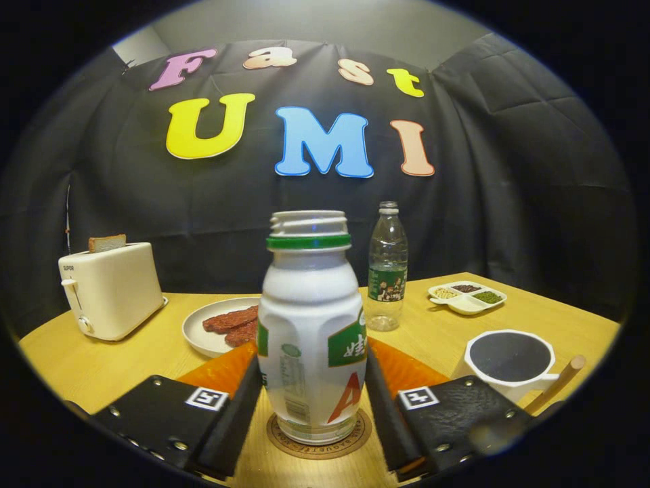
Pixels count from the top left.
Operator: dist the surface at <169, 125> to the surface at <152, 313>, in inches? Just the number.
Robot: 27.1
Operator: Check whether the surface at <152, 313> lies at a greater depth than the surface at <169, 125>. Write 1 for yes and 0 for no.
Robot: 0
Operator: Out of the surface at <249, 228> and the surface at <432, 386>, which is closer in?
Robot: surface at <432, 386>
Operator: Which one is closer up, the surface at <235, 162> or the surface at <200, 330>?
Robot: surface at <200, 330>
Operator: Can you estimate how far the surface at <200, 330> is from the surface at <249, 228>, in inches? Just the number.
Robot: 16.1
